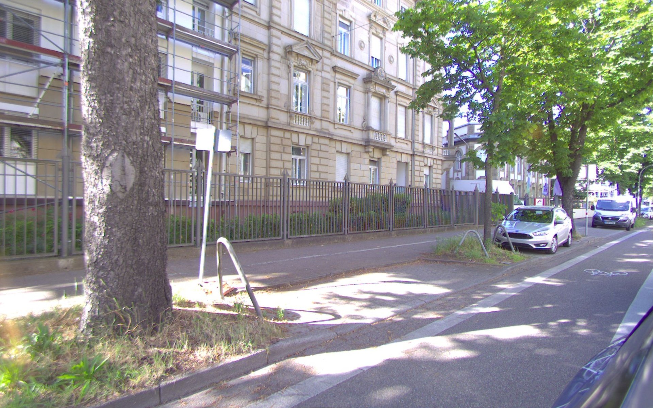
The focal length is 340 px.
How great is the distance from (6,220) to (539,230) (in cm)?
1322

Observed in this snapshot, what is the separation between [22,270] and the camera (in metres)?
5.92

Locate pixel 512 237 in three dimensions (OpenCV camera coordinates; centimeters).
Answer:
(620, 118, 1102)

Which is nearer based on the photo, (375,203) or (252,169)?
(375,203)

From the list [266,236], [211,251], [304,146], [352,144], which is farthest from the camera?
[352,144]

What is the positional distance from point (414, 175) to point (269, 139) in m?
12.5

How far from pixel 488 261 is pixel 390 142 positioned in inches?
571

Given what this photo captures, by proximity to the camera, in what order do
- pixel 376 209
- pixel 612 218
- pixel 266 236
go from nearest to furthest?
pixel 266 236, pixel 376 209, pixel 612 218

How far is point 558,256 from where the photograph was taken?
1017cm

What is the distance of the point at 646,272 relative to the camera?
297 inches

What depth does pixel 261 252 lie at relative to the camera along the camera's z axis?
8489 millimetres

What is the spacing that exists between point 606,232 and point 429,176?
36.8 ft

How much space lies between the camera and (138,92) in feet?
10.1

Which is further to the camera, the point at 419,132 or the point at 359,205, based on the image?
the point at 419,132

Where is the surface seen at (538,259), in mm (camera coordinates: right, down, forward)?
(5893, 1569, 9194)

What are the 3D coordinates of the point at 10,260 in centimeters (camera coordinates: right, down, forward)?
(-541, 101, 586)

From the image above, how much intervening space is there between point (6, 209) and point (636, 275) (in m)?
12.4

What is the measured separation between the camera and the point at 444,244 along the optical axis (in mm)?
10991

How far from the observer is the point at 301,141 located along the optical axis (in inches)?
683

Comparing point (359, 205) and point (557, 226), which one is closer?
point (557, 226)

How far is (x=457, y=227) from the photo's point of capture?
16.6 meters

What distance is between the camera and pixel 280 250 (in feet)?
29.3

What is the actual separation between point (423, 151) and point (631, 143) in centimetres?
1661
